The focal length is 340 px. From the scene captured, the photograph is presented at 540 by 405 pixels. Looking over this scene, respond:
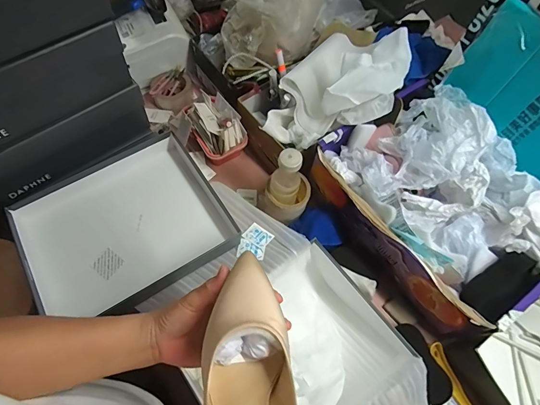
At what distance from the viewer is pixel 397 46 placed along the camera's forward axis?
669mm

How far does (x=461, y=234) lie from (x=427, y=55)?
395 mm

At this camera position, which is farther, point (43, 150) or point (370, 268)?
point (370, 268)

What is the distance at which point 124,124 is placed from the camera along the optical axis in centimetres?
61.8

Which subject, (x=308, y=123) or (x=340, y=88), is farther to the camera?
(x=308, y=123)

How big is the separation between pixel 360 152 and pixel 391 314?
306mm

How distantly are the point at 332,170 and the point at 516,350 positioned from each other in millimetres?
454

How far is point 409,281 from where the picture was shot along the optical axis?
0.613 metres

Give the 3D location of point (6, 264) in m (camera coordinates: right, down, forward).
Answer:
(-0.594, 0.141, 0.722)

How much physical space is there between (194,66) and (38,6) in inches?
20.70

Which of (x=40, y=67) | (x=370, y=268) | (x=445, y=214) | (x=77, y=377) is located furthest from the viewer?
(x=370, y=268)

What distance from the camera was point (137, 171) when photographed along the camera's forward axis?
0.611 metres

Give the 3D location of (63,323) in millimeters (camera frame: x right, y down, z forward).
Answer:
(-220, 129, 345)

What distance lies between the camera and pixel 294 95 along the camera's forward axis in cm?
67.9

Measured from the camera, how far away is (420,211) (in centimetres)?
61.6

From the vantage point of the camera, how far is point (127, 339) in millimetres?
352

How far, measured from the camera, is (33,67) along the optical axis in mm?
446

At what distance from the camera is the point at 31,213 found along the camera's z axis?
54.1 cm

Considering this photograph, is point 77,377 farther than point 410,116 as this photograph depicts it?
No

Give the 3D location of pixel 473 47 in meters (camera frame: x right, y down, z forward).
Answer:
(0.356, -0.272, 0.633)

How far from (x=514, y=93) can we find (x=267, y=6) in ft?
1.541

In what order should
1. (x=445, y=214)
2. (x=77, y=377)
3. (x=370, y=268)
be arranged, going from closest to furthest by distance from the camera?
(x=77, y=377) → (x=445, y=214) → (x=370, y=268)

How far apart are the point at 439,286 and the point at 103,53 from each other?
0.631 metres
